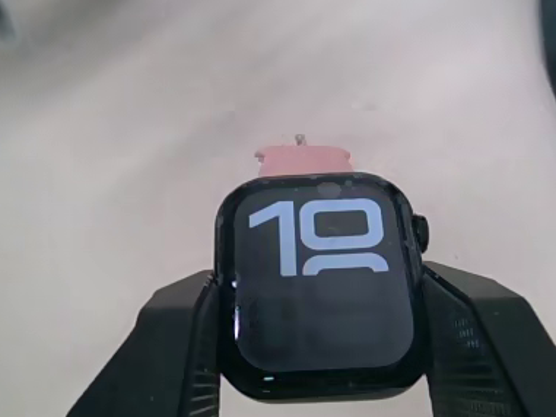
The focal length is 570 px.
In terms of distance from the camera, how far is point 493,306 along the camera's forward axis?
0.076 m

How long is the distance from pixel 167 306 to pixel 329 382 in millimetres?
27

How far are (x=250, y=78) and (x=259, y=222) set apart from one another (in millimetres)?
155

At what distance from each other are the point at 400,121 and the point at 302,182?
0.423 feet

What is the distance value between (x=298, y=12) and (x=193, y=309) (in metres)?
0.196

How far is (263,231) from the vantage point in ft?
0.303

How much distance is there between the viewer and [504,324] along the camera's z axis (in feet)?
0.236

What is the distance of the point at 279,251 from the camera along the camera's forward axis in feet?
0.298

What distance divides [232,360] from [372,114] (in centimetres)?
14.9

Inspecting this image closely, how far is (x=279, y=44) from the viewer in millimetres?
243

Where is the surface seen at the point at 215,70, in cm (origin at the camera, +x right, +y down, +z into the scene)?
(-2.7, -5.8, 24.4)

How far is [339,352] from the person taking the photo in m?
0.087

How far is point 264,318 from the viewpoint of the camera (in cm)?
8.8

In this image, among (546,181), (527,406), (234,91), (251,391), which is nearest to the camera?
(527,406)

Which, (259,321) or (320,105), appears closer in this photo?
(259,321)

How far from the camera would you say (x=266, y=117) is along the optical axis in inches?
8.95

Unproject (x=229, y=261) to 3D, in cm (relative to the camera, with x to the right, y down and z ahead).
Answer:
(-0.8, 0.9, 9.2)

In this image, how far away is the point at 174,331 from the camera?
0.075 meters

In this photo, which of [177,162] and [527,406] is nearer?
[527,406]

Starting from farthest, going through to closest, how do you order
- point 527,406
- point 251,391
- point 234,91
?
point 234,91
point 251,391
point 527,406

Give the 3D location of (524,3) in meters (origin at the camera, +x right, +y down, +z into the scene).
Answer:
(0.096, -0.080, 0.228)

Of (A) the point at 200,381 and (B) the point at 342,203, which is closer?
(A) the point at 200,381
